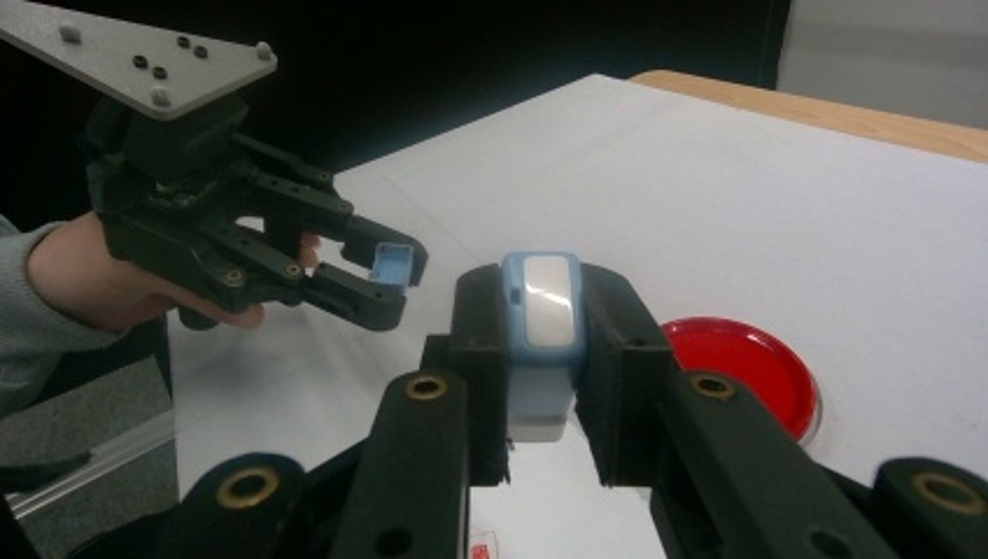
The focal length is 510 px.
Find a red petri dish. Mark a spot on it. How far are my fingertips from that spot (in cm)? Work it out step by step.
Where the fingertips would meet: pixel (533, 308), depth ≈ 11.2 cm
Red petri dish: pixel (718, 343), depth ≈ 23.4 cm
Ahead = object depth − fingertip depth = 23.4 − 11.2 = 12.2 cm
Right of the fingertips ≈ 9.6 cm
Down from the fingertips ≈ 2.3 cm
Straight-line distance = √(ahead² + right² + down²) = √(12.2² + 9.6² + 2.3²) = 15.7 cm
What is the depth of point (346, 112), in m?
0.78
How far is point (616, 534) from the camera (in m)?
0.19
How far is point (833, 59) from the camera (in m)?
1.44
